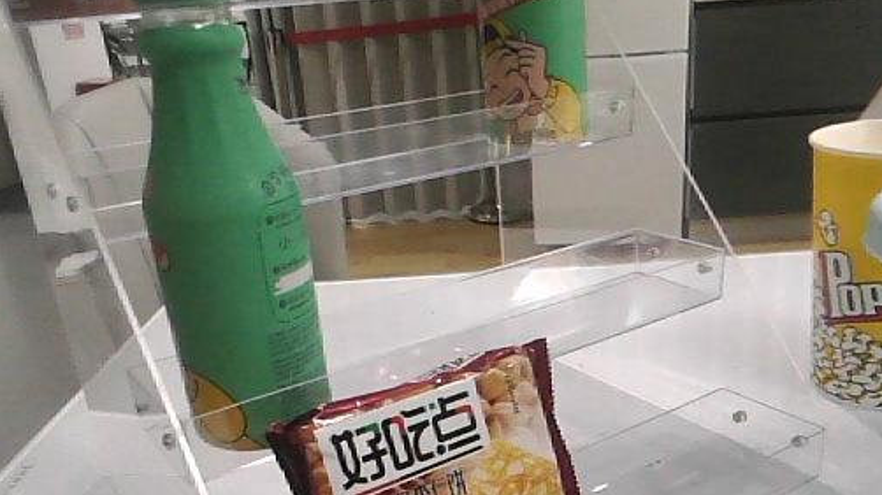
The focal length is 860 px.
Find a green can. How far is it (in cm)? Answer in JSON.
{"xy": [533, 27], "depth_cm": 50.0}
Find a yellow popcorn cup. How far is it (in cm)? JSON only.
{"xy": [865, 157], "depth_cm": 52.6}
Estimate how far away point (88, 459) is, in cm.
61.2
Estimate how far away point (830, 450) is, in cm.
55.6
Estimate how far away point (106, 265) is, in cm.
38.5
